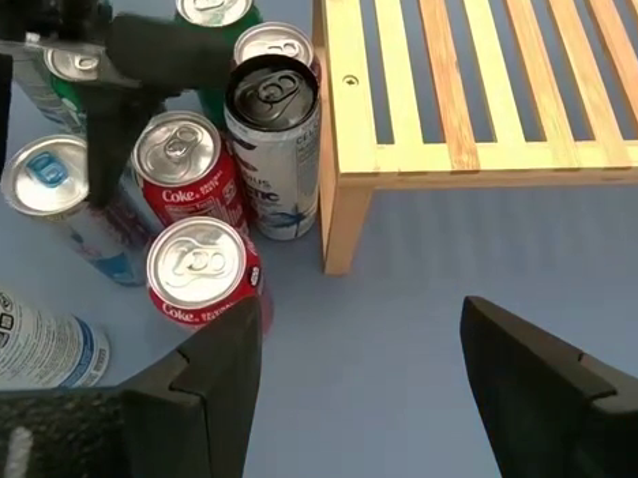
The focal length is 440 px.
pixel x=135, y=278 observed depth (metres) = 0.34
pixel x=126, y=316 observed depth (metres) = 0.34
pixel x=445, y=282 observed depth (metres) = 0.37
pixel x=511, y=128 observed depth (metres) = 0.23
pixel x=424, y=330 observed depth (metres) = 0.35
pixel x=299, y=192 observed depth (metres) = 0.30
